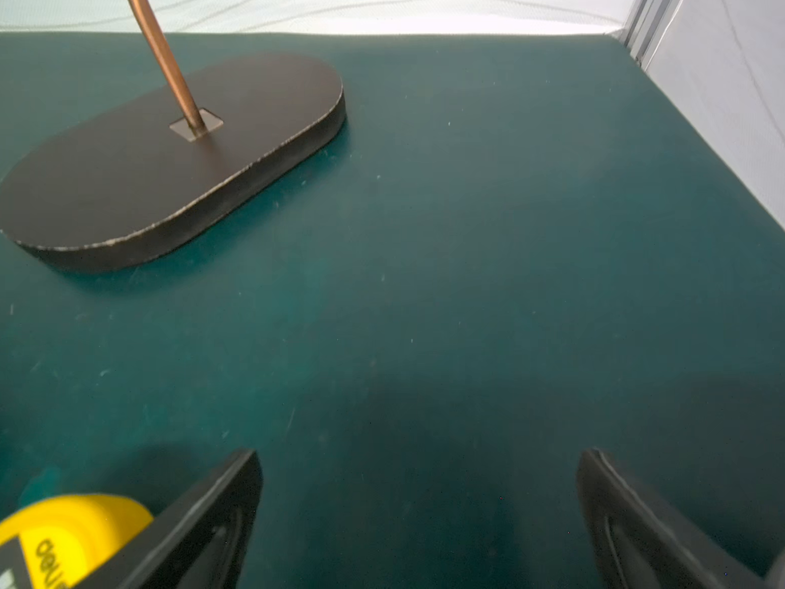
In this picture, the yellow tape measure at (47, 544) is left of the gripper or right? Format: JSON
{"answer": "left"}
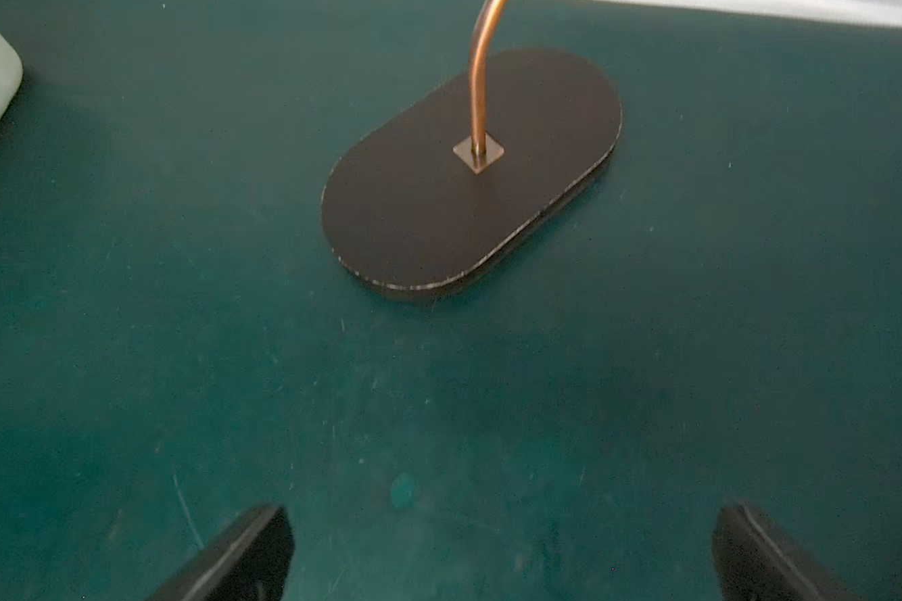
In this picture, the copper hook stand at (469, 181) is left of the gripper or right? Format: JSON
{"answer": "left"}
